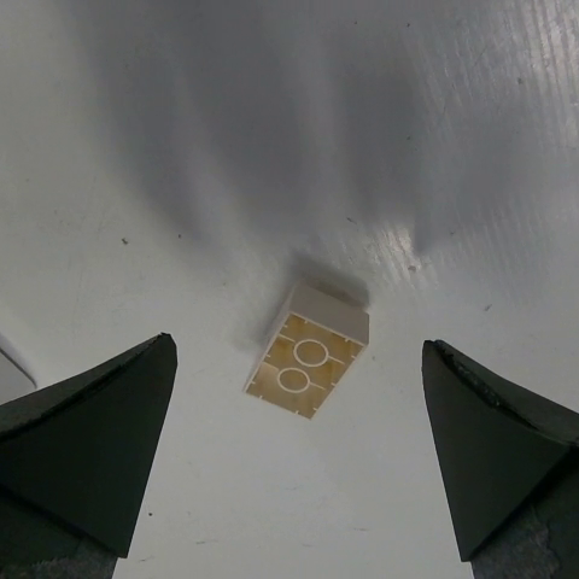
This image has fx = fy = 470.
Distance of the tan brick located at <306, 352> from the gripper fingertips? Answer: about 0.030 meters
